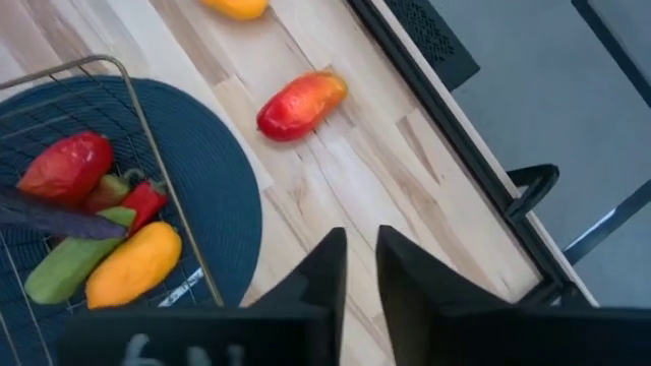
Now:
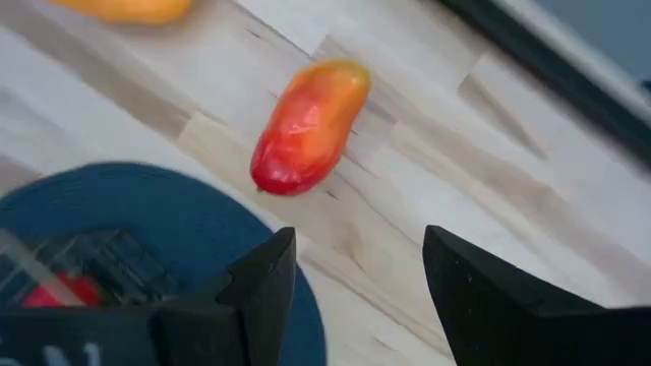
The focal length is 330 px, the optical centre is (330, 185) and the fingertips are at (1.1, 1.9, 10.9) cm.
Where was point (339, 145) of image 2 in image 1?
[315, 124]
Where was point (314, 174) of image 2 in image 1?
[296, 131]
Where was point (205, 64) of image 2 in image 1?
[252, 52]
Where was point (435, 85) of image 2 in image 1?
[384, 114]
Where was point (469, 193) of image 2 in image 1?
[386, 187]
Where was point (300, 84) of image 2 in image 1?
[304, 78]
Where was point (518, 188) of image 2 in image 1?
[417, 194]
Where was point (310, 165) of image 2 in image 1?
[296, 121]
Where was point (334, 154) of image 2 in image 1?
[311, 125]
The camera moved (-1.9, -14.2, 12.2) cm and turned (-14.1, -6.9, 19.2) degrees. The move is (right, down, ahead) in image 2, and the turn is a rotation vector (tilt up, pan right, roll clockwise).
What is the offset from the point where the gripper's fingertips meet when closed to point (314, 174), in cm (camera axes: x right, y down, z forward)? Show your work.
Same point in image 1: (296, 131)
Lens distortion: small
With the camera's turn undone = (296, 131) rotated by (14.1, 6.9, -19.2) degrees = (303, 53)
Disparity in y = 53 − 174 = -121 px
Pixels from centre = 53 − 185 = -132 px
Depth = (focal length × move down − pixels from centre × move ahead) ÷ disparity = (330 × (-14.2) − (-132) × 12.2) ÷ (-121) = (-4686 − (-1610.4)) ÷ (-121) = -3075.6 ÷ (-121) = 25.4 cm
Right of the camera = (x − centre x) × depth ÷ focal length = (314 − 330) × 25.4 ÷ 330 = -1.2 cm
Down from the camera = (y − centre y) × depth ÷ focal length = (174 − 185) × 25.4 ÷ 330 = -0.8 cm
Offset = (right, down, depth) − fingertips = (-1.2, -0.8, 25.4) − (1.1, 1.9, 10.9) = (-2.3, -2.7, 14.5) cm
Between the fingers? no
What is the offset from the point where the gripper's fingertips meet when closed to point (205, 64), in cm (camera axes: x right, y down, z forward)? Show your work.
Same point in image 1: (252, 52)
Lens distortion: small
With the camera's turn undone = (252, 52) rotated by (14.1, 6.9, -19.2) degrees = (228, -15)
Disparity in y = -15 − 64 = -79 px
Pixels from centre = -15 − 185 = -200 px
Depth = (focal length × move down − pixels from centre × move ahead) ÷ disparity = (330 × (-14.2) − (-200) × 12.2) ÷ (-79) = (-4686 − (-2440)) ÷ (-79) = -2246 ÷ (-79) = 28.4 cm
Right of the camera = (x − centre x) × depth ÷ focal length = (205 − 330) × 28.4 ÷ 330 = -10.8 cm
Down from the camera = (y − centre y) × depth ÷ focal length = (64 − 185) × 28.4 ÷ 330 = -10.4 cm
Offset = (right, down, depth) − fingertips = (-10.8, -10.4, 28.4) − (1.1, 1.9, 10.9) = (-11.9, -12.3, 17.5) cm
Between the fingers? no
